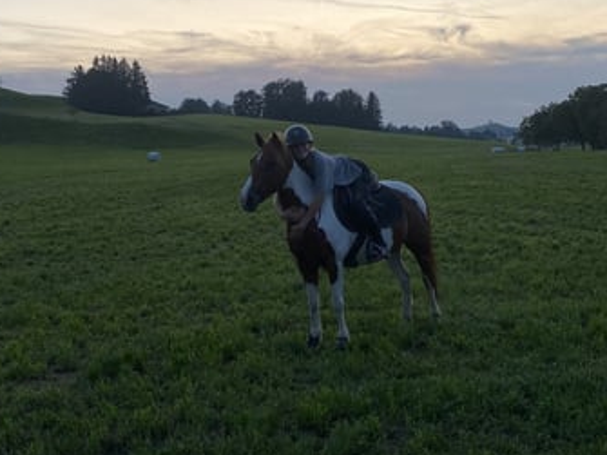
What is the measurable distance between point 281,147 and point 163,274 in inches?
204

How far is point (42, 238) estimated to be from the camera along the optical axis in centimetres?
1513

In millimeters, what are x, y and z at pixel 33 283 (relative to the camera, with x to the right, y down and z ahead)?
(-4324, 890, 11286)

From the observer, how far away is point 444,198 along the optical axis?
18780 mm

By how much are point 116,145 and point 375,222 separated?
37398 millimetres

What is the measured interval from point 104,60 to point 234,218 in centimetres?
3496

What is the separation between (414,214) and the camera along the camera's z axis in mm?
8034

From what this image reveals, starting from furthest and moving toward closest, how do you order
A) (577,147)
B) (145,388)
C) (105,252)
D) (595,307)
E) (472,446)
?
1. (577,147)
2. (105,252)
3. (595,307)
4. (145,388)
5. (472,446)

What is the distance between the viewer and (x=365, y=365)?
7.02 meters

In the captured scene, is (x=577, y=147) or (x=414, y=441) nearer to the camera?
(x=414, y=441)

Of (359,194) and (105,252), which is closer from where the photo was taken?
(359,194)

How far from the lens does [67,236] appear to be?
15.3m

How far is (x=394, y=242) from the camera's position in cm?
775

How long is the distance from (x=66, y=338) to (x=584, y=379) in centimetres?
568

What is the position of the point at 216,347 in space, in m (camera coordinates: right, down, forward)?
(-0.94, 1.28, 7.64)

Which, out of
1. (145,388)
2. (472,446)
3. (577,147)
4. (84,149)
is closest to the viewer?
(472,446)

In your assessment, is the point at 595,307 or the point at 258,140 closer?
the point at 258,140

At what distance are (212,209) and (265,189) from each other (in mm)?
11228

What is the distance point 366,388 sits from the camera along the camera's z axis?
20.8 ft

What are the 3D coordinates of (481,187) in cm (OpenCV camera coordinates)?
(509, -116, 2045)

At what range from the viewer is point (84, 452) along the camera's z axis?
5.43 m

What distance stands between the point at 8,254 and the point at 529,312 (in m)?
9.78

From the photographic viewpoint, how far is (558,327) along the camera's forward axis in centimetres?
804
